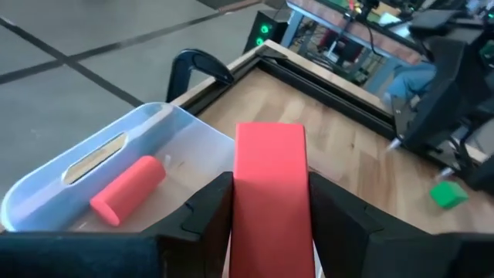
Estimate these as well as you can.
How far apart are the fingertips and the red block seen at <269, 185>? Use a full sentence.
Answer: The red block seen at <269, 185> lies roughly 1.4 cm from the fingertips.
